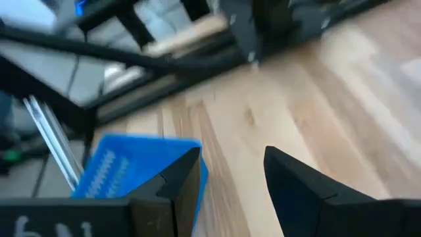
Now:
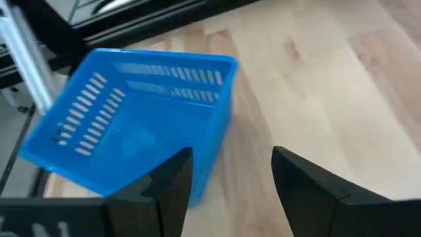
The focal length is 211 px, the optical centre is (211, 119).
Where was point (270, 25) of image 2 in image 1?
[235, 95]
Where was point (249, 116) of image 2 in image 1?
[220, 173]
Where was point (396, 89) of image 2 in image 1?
[318, 147]
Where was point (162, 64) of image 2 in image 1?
[155, 144]
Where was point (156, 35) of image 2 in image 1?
[150, 107]
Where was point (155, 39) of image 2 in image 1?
[150, 108]
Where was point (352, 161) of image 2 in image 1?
hidden
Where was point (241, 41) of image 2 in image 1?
[214, 110]
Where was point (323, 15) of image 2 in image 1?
[272, 87]
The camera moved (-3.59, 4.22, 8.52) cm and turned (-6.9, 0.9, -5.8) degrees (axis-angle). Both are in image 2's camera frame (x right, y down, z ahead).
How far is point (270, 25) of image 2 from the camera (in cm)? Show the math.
Match in image 1: (235, 95)
Lens distortion: small
Without the rotation = (235, 95) rotated by (6.9, -0.9, 5.8) degrees = (236, 71)
Shift in y = 71 − 25 = 46 px
Pixels from centre = 71 − 119 = -48 px
Depth = (focal length × move down − pixels from centre × move ahead) / shift = (211 × 4.22 − (-48) × 8.52) / 46 = (890.42 − (-408.96)) / 46 = 1299.38 / 46 = 28.2 cm
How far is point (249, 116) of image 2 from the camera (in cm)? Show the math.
Match in image 1: (220, 173)
Lens distortion: small
Without the rotation = (220, 173) rotated by (6.9, -0.9, 5.8) degrees = (212, 147)
Shift in x = 212 − 249 = -37 px
Pixels from centre = 212 − 211 = 1 px
Depth = (focal length × move right − pixels from centre × move ahead) / shift = (211 × (-3.59) − 1 × 8.52) / (-37) = (-757.49 − 8.52) / (-37) = -766.01 / (-37) = 20.7 cm
